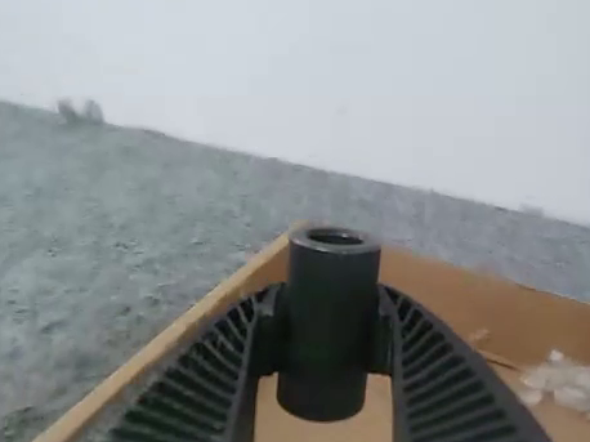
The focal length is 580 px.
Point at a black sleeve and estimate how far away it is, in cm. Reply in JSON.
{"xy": [329, 334], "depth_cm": 11.0}
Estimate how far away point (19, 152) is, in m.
0.414
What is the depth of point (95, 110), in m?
0.487
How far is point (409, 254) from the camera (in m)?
0.245
